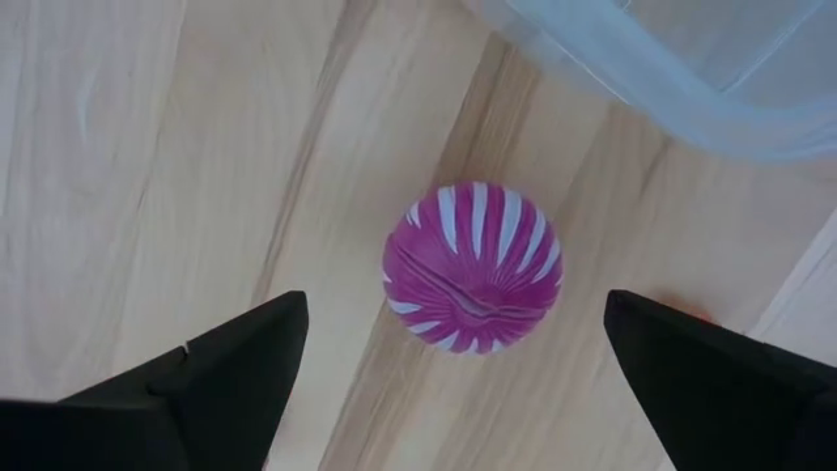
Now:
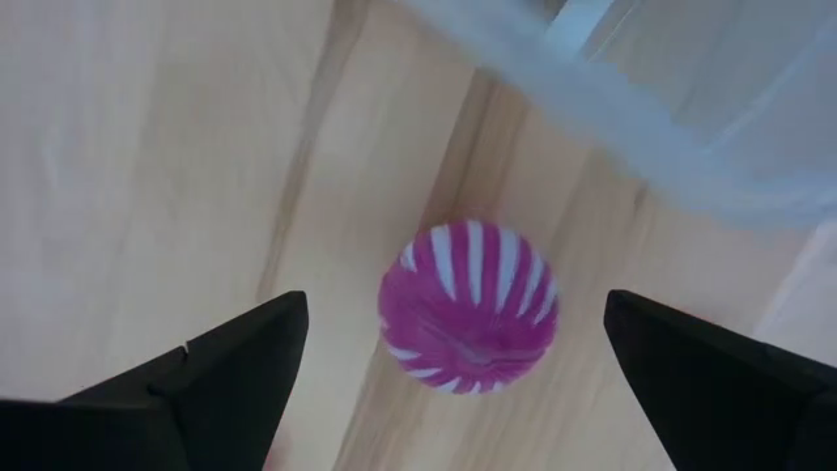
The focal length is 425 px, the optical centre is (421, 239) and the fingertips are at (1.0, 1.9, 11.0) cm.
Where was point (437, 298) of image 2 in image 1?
[440, 252]
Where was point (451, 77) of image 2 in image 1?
[465, 44]
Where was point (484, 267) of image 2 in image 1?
[487, 224]
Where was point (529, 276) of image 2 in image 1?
[531, 236]
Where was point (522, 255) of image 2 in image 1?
[525, 215]
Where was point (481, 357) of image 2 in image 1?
[482, 311]
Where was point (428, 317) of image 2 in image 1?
[430, 270]
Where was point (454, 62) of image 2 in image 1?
[466, 34]
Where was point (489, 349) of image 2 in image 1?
[490, 304]
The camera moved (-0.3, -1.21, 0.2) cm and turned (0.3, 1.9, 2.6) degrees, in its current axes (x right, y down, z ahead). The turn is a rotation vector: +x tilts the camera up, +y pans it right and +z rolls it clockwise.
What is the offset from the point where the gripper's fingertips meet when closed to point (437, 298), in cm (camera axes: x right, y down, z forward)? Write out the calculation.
Match in image 1: (440, 252)
Lens distortion: small
With the camera's turn undone = (440, 252) rotated by (-0.3, -1.9, -2.6) degrees = (427, 254)
Parallax in y = 254 - 298 = -44 px
Pixels from centre = 254 - 239 = 15 px
Depth = (focal length × move down - pixels from centre × move ahead) / parallax = (425 × (-1.21) - 15 × 0.2) / (-44) = (-514.25 - 3) / (-44) = -517.25 / (-44) = 11.8 cm
Right of the camera = (x - centre x) × depth / focal length = (437 - 421) × 11.8 / 425 = 0.4 cm
Down from the camera = (y - centre y) × depth / focal length = (298 - 239) × 11.8 / 425 = 1.6 cm
Offset = (right, down, depth) - fingertips = (0.4, 1.6, 11.8) - (1.0, 1.9, 11.0) = (-0.6, -0.3, 0.8) cm
Is that point where the fingertips would close? maybe
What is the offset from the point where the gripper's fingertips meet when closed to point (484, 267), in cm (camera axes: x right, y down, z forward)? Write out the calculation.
Match in image 1: (487, 224)
Lens distortion: small
With the camera's turn undone = (487, 224) rotated by (-0.3, -1.9, -2.6) degrees = (472, 224)
Parallax in y = 224 - 267 = -43 px
Pixels from centre = 224 - 239 = -15 px
Depth = (focal length × move down - pixels from centre × move ahead) / parallax = (425 × (-1.21) - (-15) × 0.2) / (-43) = (-514.25 - (-3)) / (-43) = -511.25 / (-43) = 11.9 cm
Right of the camera = (x - centre x) × depth / focal length = (484 - 421) × 11.9 / 425 = 1.8 cm
Down from the camera = (y - centre y) × depth / focal length = (267 - 239) × 11.9 / 425 = 0.8 cm
Offset = (right, down, depth) - fingertips = (1.8, 0.8, 11.9) - (1.0, 1.9, 11.0) = (0.8, -1.1, 0.9) cm
Is that point where the fingertips would close? maybe
